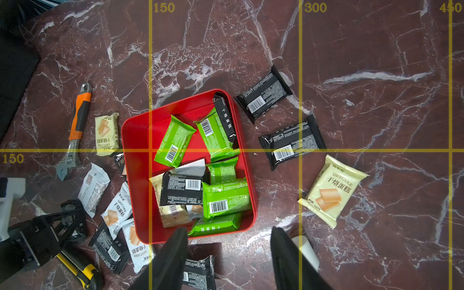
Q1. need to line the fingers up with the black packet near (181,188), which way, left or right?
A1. Left.

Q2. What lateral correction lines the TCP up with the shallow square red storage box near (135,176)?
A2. Left by 15.4 centimetres.

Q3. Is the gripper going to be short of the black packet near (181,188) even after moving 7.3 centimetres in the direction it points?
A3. Yes.

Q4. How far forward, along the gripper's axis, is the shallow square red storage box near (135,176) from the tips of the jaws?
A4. 15.3 centimetres.

